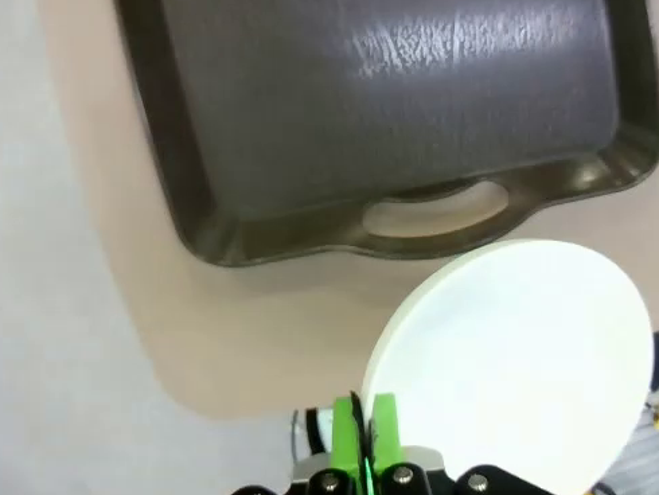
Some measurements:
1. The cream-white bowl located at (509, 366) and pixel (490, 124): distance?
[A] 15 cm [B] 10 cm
A
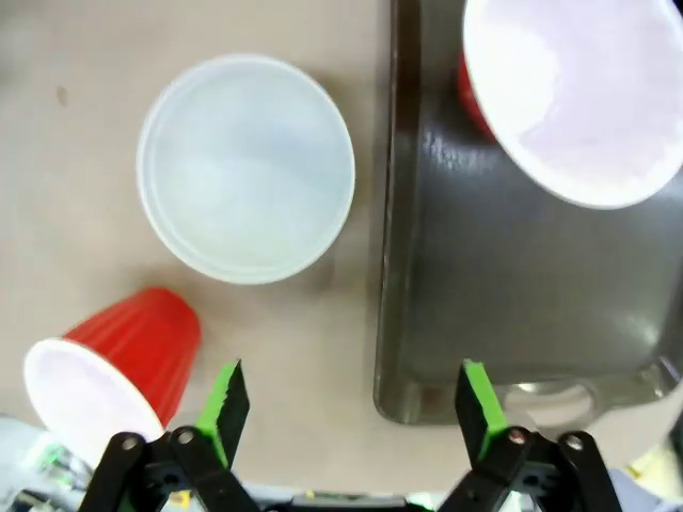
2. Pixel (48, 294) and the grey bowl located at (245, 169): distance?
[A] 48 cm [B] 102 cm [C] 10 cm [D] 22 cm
D
